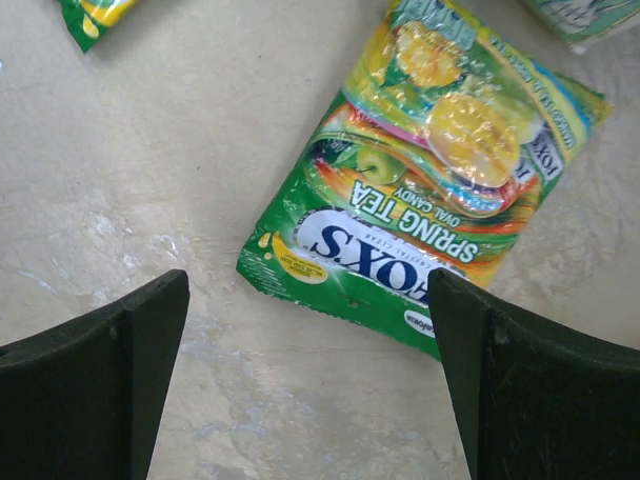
[INFO] lateral gap from the gripper to the yellow-green fruit candy packet at (448,133) (metres; use signs: + is right): 0.064
[INFO] the yellow-green fruit candy packet at (448,133) forward distance from tips along the approach axis (metres): 0.069
